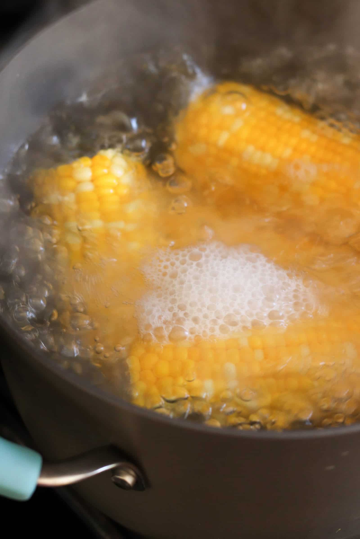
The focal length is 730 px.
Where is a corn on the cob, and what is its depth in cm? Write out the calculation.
Pixel: (96, 205)
Edges: (33, 190), (151, 217)
Apparent size = √((151 - 33)² + (217 - 190)²) = 121 px
True size ≈ 4.8 cm
Distance from the camera = focal length × true size / apparent size = 730 × 4.8 / 121 = 29.0 cm
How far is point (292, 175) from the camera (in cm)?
30.3
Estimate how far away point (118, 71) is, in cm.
33.1
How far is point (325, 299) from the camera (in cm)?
26.7
